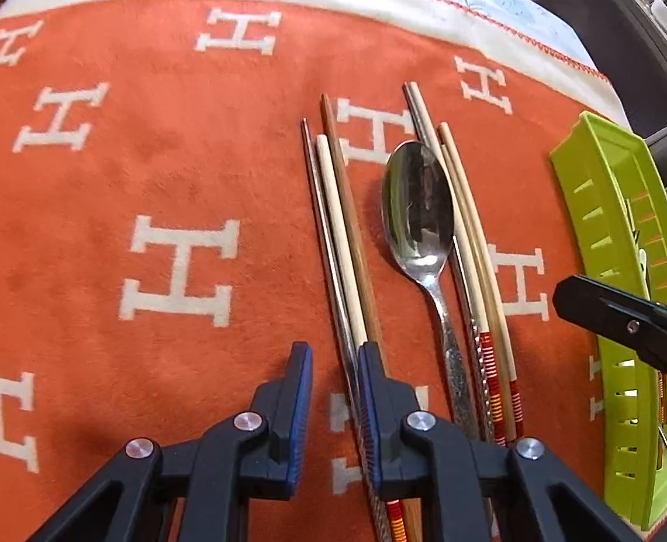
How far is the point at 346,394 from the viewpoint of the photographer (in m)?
0.145

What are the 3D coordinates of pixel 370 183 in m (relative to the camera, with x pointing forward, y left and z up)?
(0.173, -0.018, 0.043)

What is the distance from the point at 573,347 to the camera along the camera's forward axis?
0.614ft

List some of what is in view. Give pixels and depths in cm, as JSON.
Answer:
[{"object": "orange cloth", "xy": [111, 168], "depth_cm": 13.9}]

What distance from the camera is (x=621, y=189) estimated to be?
0.249 meters

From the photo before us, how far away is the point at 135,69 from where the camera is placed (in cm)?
15.4

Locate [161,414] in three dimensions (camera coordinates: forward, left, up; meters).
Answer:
(0.123, 0.067, -0.057)

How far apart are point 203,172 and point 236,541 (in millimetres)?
143

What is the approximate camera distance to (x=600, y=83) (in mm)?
303

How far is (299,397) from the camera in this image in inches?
3.70

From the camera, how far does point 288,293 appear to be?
14.9 cm

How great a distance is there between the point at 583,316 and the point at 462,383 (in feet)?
0.211

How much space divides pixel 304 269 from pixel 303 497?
97 mm

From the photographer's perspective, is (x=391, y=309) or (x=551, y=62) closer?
(x=391, y=309)

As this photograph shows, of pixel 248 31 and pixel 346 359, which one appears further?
pixel 248 31

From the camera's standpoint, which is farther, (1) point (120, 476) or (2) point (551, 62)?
(2) point (551, 62)

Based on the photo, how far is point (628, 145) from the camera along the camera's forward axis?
22.3 cm

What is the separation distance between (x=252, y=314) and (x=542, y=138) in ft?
0.790
